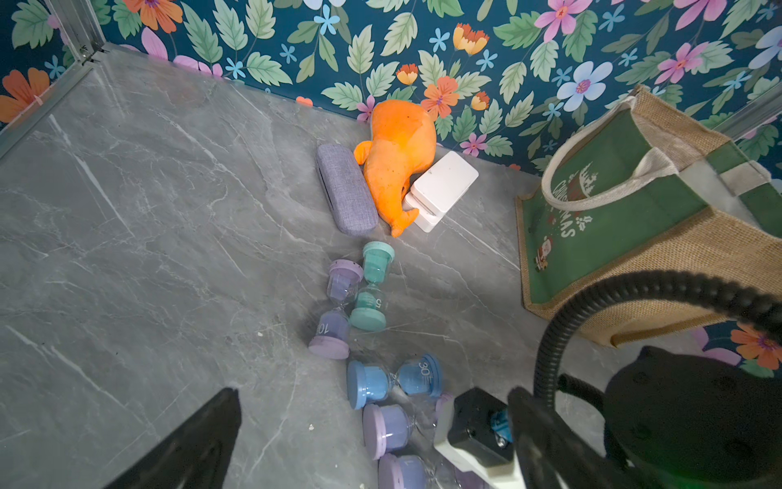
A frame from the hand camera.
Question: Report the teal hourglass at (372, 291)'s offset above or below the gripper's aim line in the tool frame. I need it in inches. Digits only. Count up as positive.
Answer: -4.8

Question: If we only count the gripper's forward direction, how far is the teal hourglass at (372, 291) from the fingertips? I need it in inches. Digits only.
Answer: 9.0

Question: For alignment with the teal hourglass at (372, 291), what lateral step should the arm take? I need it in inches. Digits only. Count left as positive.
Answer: +0.3

